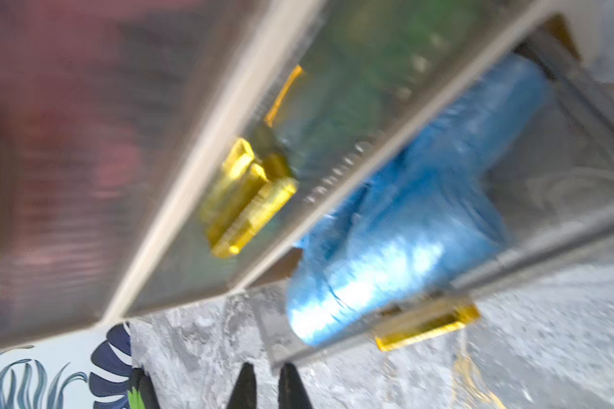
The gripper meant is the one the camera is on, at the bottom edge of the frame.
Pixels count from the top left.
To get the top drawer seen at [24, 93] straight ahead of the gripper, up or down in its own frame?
up
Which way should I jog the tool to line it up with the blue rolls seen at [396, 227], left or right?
right
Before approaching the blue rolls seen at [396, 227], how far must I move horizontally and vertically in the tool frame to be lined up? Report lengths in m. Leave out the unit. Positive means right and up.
[0.05, 0.02]
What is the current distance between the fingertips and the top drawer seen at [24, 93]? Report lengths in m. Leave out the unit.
0.09
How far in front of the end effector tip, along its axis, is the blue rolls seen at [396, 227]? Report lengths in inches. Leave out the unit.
2
